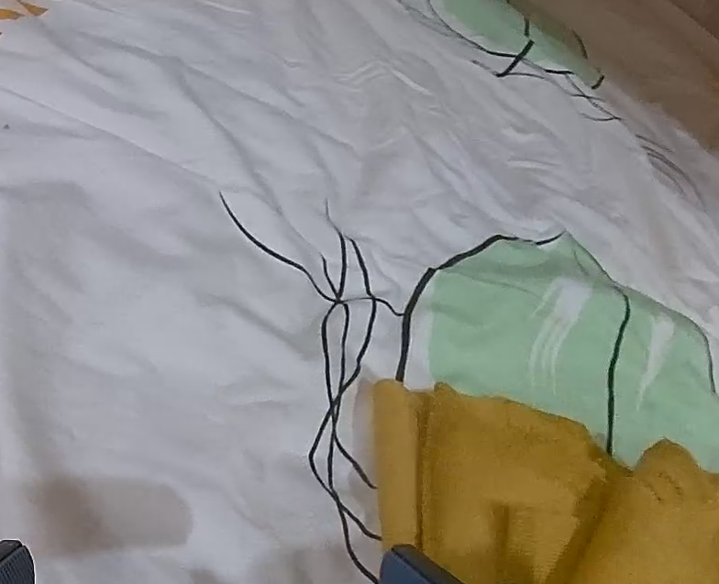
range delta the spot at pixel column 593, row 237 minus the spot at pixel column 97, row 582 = 27.5 centimeters
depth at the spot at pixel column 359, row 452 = 24.9 centimeters
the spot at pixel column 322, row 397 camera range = 25.7 centimeters
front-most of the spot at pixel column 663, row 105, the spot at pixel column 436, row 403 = The spot at pixel column 436, row 403
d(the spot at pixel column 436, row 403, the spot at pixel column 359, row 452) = 3.9 centimeters
